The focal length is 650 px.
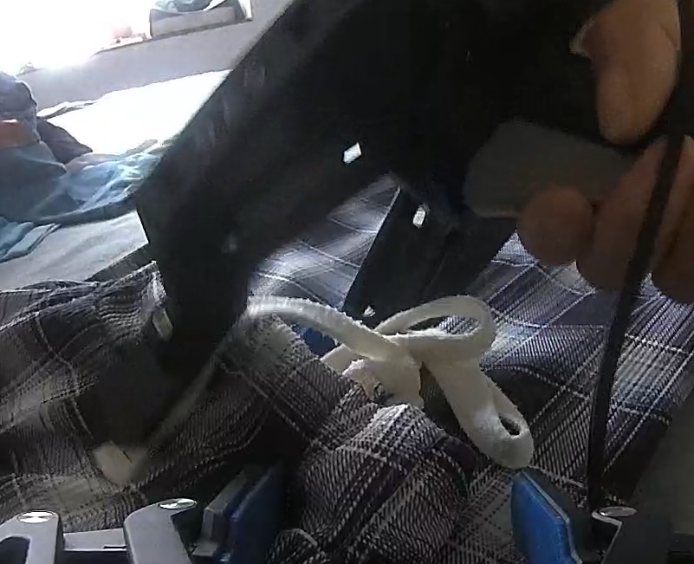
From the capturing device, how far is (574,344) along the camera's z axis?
0.707 ft

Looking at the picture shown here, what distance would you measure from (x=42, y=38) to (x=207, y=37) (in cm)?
86.0

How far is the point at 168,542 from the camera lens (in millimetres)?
91

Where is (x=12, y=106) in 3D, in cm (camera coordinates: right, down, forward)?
(-35.2, -18.7, 60.5)

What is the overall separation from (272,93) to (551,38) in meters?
0.069

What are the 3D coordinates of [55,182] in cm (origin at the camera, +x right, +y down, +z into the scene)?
(-27.5, -9.6, 56.8)

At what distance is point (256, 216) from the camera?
0.144 meters

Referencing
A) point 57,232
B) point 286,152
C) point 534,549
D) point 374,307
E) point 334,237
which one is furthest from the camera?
point 57,232

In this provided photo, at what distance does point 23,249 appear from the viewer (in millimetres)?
446

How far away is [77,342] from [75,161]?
0.507m

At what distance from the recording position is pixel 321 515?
0.146 meters

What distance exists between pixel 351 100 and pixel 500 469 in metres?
0.101

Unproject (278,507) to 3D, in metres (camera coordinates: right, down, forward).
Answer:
(-0.015, 0.049, 0.136)

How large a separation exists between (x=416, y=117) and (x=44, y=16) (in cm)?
288.5

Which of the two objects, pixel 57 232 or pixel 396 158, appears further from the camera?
pixel 57 232

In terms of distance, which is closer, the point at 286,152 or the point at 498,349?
the point at 286,152

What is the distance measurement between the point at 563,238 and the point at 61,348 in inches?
6.26

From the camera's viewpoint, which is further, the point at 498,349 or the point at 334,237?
the point at 334,237

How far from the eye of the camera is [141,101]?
3.989ft

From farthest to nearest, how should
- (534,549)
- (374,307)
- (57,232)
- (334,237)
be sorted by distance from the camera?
(57,232)
(334,237)
(374,307)
(534,549)

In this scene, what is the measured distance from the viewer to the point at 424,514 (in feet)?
0.479

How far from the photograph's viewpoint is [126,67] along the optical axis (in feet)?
7.131

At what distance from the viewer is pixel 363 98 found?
139 millimetres
